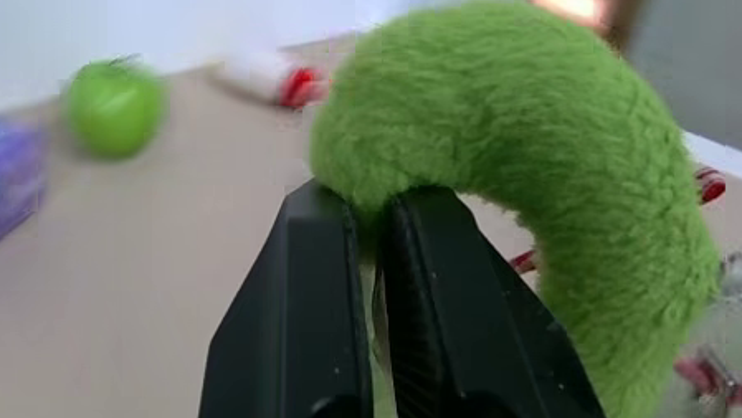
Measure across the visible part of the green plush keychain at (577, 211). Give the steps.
Real span: about 5.8 cm
Edge pixels: (369, 33), (699, 316)
Apparent span = sqrt((699 - 369)^2 + (316 - 33)^2) = 435 px
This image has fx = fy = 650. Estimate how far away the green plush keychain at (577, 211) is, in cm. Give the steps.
Distance from the camera = focal length * real span / apparent span = 650 * 5.8 / 435 = 8.7 cm
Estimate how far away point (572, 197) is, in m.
0.087
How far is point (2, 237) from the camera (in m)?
0.402
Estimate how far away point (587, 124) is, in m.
0.084
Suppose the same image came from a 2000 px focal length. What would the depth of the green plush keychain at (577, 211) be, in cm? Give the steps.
Distance from the camera = focal length * real span / apparent span = 2000 * 5.8 / 435 = 26.7 cm
